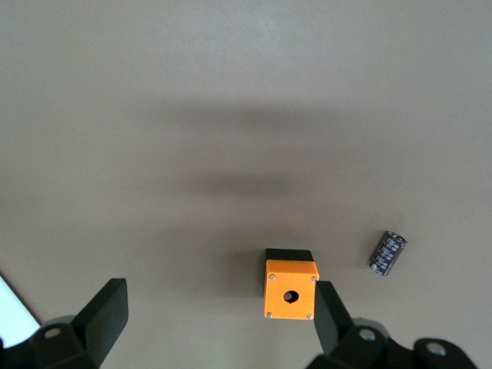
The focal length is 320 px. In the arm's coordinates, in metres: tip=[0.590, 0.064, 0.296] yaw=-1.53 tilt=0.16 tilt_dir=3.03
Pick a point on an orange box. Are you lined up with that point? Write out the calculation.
Orange box: pixel (290, 292)
Going straight down, the gripper lands at: (240, 157)
Error right in the image ≈ 0.070 m
Error up in the image ≈ -0.193 m
Image right, in the arm's axes = (cos(yaw), sin(yaw)) = (cos(-1.53), sin(-1.53)) = (0.041, -0.999)
Image up, in the arm's axes = (-sin(yaw), cos(yaw)) = (0.999, 0.041)
Move = error right × image right + error up × image up = 0.070 × (0.041, -0.999) + (-0.193) × (0.999, 0.041) = (-0.190, -0.078) m
Target = tip + move = (0.590, 0.064) + (-0.190, -0.078) = (0.400, -0.014) m
Distance to move = √((-0.190)² + (-0.078)²) = 0.205 m
Lined up (within 0.02 m)? 0.205 ≥ 0.02, so no
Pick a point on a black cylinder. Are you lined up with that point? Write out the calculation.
Black cylinder: pixel (386, 254)
Going straight down, the gripper lands at: (240, 157)
Error right in the image ≈ 0.213 m
Error up in the image ≈ -0.145 m
Image right, in the arm's axes = (cos(yaw), sin(yaw)) = (cos(-1.53), sin(-1.53)) = (0.041, -0.999)
Image up, in the arm's axes = (-sin(yaw), cos(yaw)) = (0.999, 0.041)
Move = error right × image right + error up × image up = 0.213 × (0.041, -0.999) + (-0.145) × (0.999, 0.041) = (-0.136, -0.219) m
Target = tip + move = (0.590, 0.064) + (-0.136, -0.219) = (0.454, -0.155) m
Distance to move = √((-0.136)² + (-0.219)²) = 0.258 m
Lined up (within 0.02 m)? 0.258 ≥ 0.02, so no
